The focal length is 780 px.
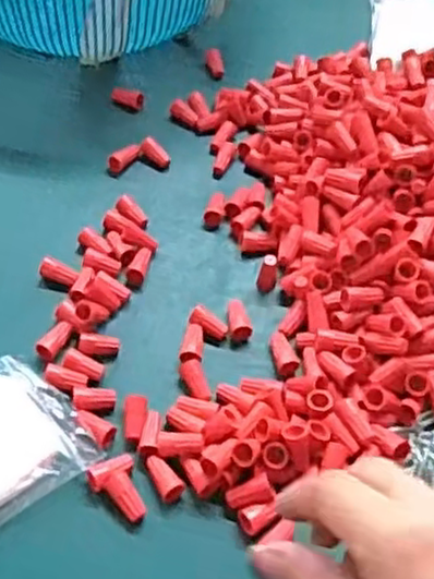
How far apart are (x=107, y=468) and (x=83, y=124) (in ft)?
0.846

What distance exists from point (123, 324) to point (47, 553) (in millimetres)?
129

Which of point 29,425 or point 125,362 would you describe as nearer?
point 29,425

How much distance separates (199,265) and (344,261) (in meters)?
0.085

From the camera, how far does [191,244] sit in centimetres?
47.1

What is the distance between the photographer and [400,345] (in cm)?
40.7

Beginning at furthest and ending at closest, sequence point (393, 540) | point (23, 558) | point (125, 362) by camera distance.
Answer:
1. point (125, 362)
2. point (23, 558)
3. point (393, 540)

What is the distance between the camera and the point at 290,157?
499 millimetres

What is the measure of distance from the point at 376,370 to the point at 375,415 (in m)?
0.024

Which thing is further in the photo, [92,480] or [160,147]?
[160,147]

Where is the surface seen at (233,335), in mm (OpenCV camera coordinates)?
(9, 25, 431)

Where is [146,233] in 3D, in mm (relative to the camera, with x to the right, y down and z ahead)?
(-42, -33, 463)

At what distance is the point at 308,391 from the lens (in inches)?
15.74

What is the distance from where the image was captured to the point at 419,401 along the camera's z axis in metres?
0.403

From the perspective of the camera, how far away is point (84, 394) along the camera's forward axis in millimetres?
395

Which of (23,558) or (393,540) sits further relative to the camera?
(23,558)

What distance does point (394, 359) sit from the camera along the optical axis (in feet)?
1.337

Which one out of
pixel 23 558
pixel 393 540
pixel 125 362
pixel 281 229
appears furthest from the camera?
pixel 281 229

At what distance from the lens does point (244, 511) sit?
1.200 ft

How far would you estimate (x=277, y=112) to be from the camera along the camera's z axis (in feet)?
1.699

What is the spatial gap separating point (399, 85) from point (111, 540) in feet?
1.162

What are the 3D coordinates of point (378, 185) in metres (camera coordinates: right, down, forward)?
(0.095, -0.061, 0.460)

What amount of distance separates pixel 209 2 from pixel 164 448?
1.114ft
